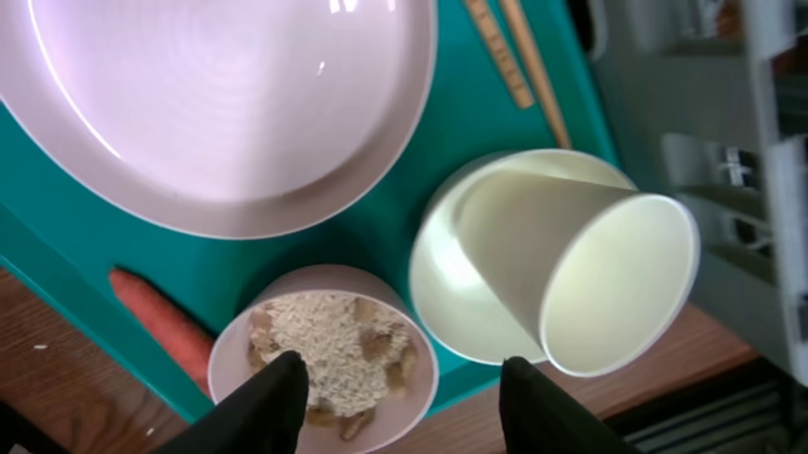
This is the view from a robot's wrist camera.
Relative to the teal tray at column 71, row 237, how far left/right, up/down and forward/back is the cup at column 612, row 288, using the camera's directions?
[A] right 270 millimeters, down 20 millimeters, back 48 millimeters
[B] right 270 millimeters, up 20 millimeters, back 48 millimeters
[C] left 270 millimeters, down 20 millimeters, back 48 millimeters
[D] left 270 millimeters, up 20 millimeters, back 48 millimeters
A
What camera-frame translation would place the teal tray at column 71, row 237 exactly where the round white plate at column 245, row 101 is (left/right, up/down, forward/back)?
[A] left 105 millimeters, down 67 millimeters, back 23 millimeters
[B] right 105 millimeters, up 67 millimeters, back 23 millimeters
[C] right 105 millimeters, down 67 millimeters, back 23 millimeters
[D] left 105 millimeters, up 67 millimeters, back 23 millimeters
B
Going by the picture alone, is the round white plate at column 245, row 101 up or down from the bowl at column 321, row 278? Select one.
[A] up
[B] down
A
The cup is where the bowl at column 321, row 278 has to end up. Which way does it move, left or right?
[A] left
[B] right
B
